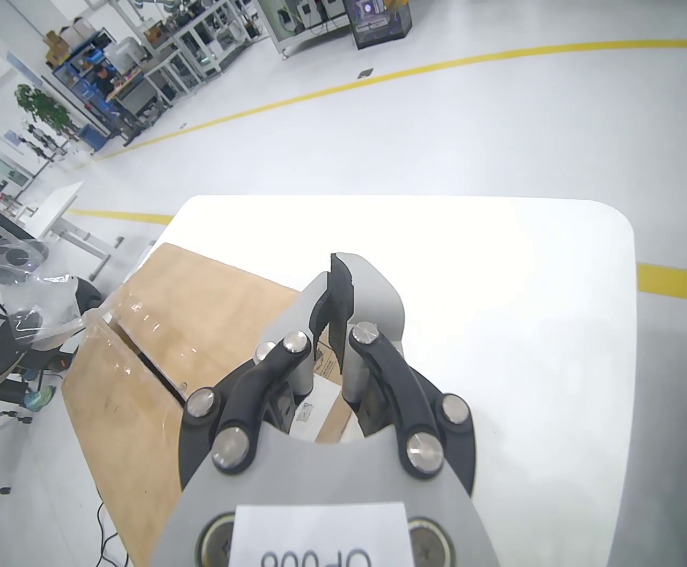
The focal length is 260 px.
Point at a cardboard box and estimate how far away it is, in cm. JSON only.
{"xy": [196, 313], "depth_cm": 25.6}
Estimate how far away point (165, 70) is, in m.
3.509
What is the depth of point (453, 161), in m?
1.250
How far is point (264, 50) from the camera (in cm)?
357.3
